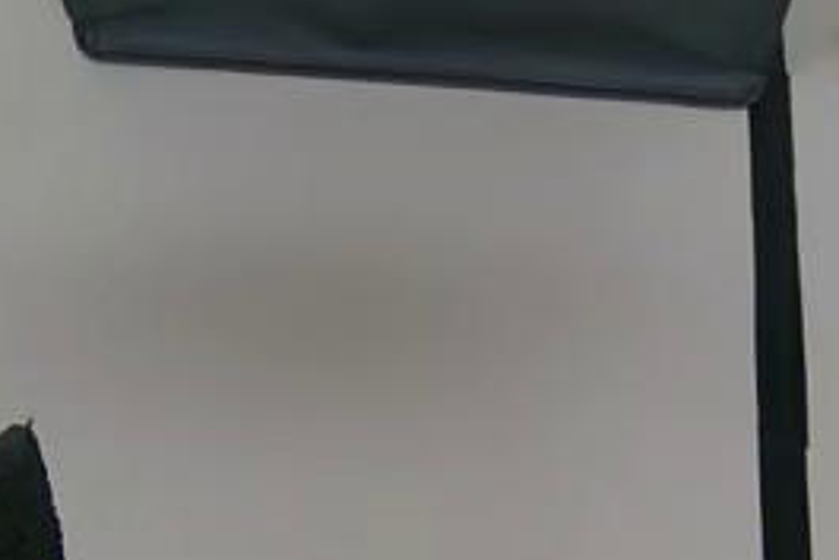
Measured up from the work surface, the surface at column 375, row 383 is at 0.00m.
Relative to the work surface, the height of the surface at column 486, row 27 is 0.03m.
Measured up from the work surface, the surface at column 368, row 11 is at 0.04m.
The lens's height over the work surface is 0.43m.
